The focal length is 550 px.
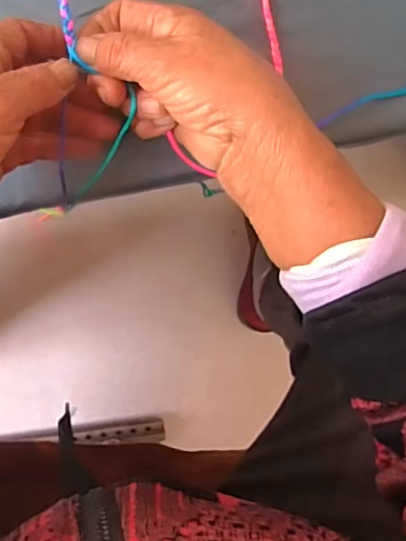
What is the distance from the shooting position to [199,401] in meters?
0.842

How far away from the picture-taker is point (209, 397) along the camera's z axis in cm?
84.3

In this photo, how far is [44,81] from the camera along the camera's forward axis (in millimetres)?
255

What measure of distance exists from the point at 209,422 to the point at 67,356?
234mm

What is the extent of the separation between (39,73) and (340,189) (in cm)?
15.5

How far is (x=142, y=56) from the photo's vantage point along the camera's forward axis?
0.864ft

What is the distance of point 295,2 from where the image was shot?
35.6 centimetres

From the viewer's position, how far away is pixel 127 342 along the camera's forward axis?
804mm

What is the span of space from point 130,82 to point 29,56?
0.057m

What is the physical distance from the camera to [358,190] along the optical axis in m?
0.276

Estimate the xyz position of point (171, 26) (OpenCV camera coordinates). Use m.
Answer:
(-0.016, -0.125, 0.273)

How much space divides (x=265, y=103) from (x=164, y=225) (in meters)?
0.528

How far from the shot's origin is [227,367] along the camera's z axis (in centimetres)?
84.0

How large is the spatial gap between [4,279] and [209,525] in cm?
58.2

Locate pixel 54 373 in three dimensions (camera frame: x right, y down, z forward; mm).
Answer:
(-215, 146, 783)

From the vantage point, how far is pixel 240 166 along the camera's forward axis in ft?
0.918

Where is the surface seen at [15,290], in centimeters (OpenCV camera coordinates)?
(-26.6, 2.7, 75.7)

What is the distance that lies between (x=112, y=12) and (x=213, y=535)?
10.27 inches
